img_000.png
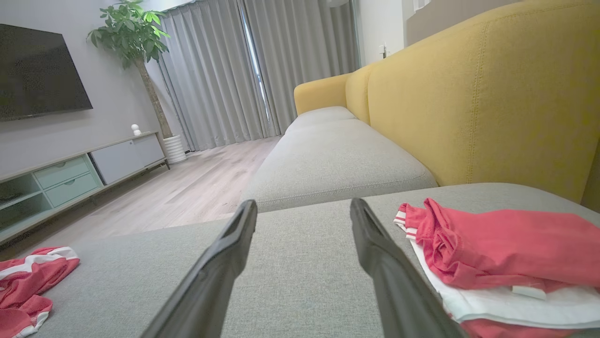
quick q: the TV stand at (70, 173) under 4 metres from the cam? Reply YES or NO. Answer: YES
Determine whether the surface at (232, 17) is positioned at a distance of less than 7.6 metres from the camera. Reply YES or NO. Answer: YES
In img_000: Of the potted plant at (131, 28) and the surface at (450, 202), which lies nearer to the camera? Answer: surface at (450, 202)
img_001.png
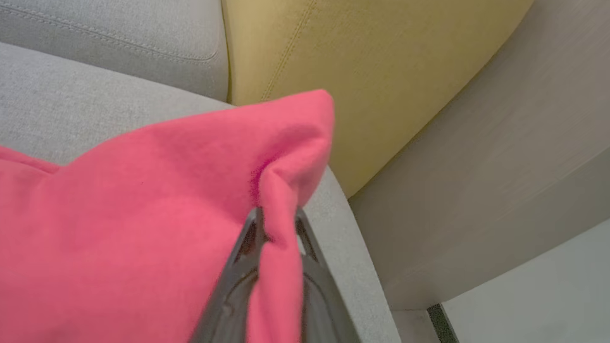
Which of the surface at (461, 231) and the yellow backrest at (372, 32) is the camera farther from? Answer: surface at (461, 231)
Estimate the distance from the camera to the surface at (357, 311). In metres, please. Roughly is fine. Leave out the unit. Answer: 0.2
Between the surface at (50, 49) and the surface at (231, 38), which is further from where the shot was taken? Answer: surface at (231, 38)
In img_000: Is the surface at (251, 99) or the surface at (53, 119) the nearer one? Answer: surface at (53, 119)
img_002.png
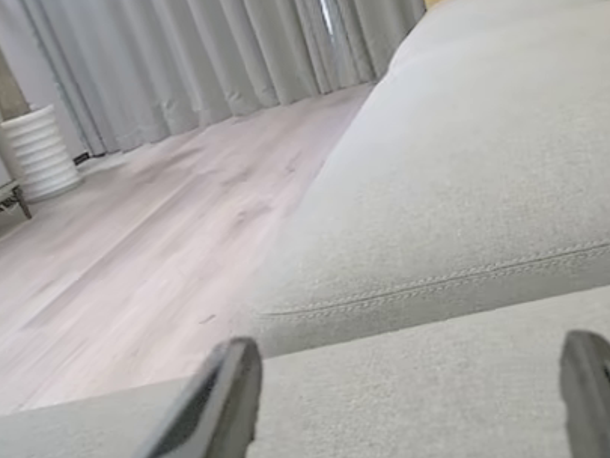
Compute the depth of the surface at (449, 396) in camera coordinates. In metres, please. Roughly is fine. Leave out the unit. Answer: 0.3
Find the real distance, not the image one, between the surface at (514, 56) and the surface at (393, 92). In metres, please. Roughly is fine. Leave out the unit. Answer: 0.2
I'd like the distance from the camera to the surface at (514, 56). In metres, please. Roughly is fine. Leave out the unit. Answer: 1.1
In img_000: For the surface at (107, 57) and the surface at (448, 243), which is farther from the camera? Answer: surface at (107, 57)
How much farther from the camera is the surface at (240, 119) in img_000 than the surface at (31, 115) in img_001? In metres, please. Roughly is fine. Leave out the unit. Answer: 3.5
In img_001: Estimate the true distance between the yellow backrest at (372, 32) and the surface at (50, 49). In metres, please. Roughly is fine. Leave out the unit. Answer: 0.4
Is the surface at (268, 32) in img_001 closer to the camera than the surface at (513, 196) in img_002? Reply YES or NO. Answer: YES
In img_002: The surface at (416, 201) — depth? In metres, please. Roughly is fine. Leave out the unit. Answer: 0.6
